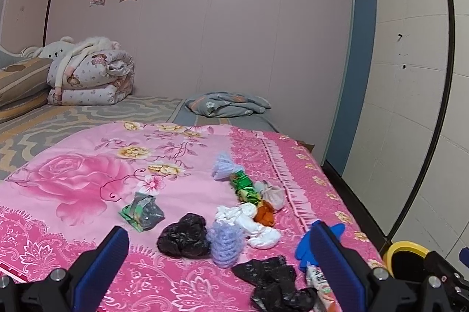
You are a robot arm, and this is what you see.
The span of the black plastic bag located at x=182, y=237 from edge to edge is 65 mm.
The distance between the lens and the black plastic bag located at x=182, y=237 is 289 mm.
